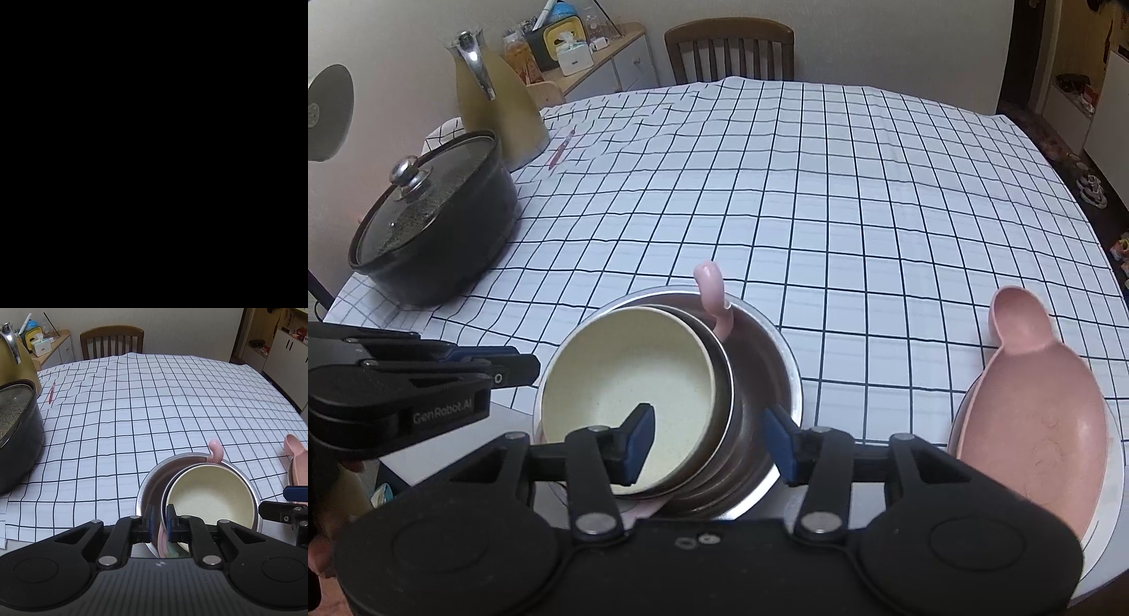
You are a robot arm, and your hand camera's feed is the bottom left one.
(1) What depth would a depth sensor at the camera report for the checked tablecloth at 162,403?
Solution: about 44.0 centimeters
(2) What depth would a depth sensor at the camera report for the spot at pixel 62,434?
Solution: about 36.5 centimeters
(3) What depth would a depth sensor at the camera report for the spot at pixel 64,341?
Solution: about 80.6 centimeters
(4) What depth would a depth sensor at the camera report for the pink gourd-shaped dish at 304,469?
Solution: about 30.3 centimeters
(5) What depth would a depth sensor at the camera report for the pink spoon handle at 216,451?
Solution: about 23.4 centimeters
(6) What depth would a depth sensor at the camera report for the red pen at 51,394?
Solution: about 45.5 centimeters
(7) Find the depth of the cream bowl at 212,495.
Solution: about 21.1 centimeters
